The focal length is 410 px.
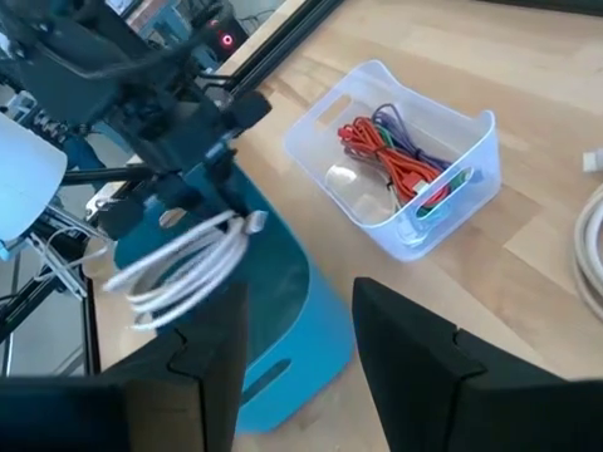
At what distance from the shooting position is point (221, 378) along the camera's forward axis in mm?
70

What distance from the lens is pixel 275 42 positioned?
760mm

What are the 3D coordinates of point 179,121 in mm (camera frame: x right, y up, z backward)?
(-95, 81, -308)

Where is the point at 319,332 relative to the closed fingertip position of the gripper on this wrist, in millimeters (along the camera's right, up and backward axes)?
(12, -61, -199)

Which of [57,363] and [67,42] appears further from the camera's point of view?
[57,363]

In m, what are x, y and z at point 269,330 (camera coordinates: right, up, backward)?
(-0.035, -0.111, -0.431)

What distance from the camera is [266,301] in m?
0.455

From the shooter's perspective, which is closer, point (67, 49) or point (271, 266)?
point (67, 49)

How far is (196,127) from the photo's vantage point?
1.030 feet

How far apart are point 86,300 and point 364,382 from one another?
0.538 metres

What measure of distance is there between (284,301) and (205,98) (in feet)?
0.747

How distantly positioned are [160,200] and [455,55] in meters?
0.394

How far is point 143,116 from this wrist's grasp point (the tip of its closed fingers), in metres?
0.256

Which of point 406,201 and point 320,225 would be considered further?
point 320,225

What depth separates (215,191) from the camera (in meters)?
0.360

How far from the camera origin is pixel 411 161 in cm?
39.0

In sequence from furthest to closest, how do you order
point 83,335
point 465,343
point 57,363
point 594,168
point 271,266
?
point 57,363
point 83,335
point 271,266
point 594,168
point 465,343

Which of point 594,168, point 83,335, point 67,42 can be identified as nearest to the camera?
point 67,42

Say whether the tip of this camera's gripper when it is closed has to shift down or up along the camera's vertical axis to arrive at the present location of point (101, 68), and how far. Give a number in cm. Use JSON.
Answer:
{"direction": "up", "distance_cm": 12.7}

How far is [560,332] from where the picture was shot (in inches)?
11.82

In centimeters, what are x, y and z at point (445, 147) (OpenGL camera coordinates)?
(14.7, 8.1, -43.3)

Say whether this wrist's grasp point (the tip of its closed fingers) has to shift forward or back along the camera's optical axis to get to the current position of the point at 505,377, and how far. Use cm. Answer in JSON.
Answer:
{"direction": "back", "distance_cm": 4.8}

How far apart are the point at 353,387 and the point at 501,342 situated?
123 mm

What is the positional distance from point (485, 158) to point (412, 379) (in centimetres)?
30.4

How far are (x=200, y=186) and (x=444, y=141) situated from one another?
0.838 ft

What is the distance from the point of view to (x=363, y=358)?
0.100 metres

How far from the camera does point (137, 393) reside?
0.035 metres
